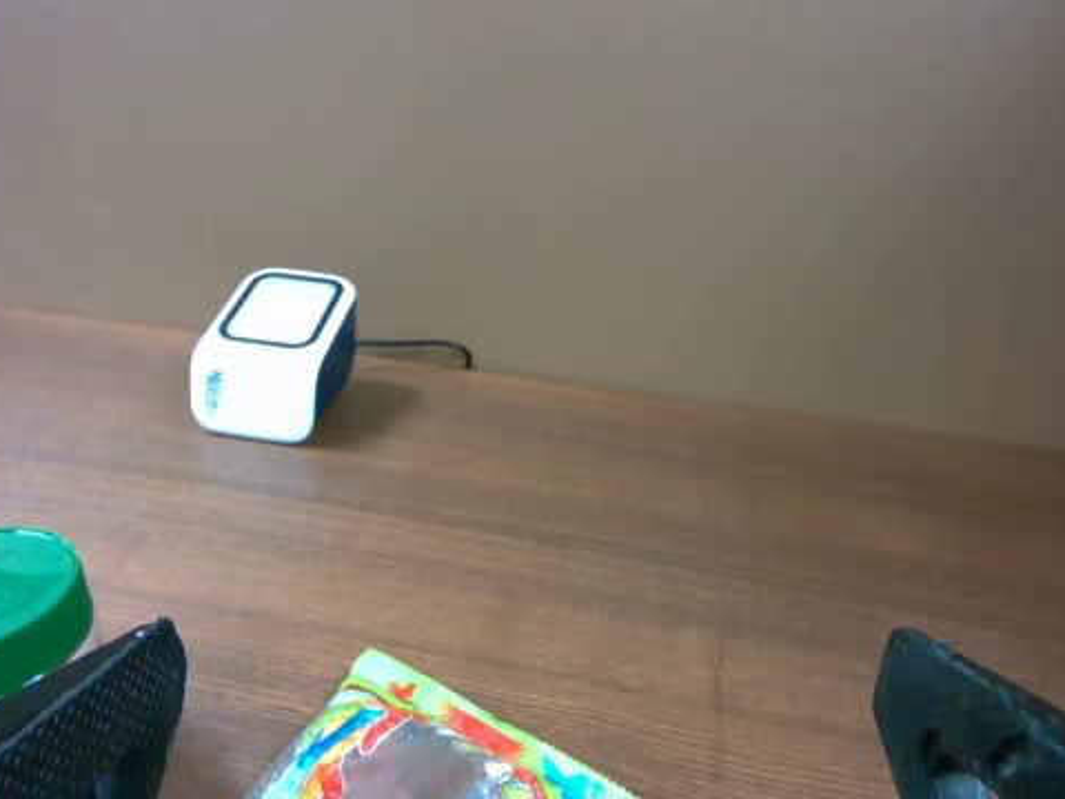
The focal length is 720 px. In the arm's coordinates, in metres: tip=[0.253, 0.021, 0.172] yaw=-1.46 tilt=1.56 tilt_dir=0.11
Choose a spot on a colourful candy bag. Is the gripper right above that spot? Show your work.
Colourful candy bag: at (400, 742)
Going straight down, the gripper lands: below the image
Offset right in the image ≈ -0.031 m
Offset up in the image ≈ 0.106 m
Image right, in the arm's axes = (cos(yaw), sin(yaw)) = (cos(-1.46), sin(-1.46)) = (0.111, -0.994)
Image up, in the arm's axes = (-sin(yaw), cos(yaw)) = (0.994, 0.111)
Move = offset right * image right + offset up * image up = -0.031 * (0.111, -0.994) + 0.106 * (0.994, 0.111) = (0.102, 0.043) m
Goal = tip + move = (0.253, 0.021) + (0.102, 0.043) = (0.355, 0.064) m
Distance to move = sqrt(0.102^2 + 0.043^2) = 0.111 m
Lined up (within 0.02 m)? 0.111 >= 0.02, so no
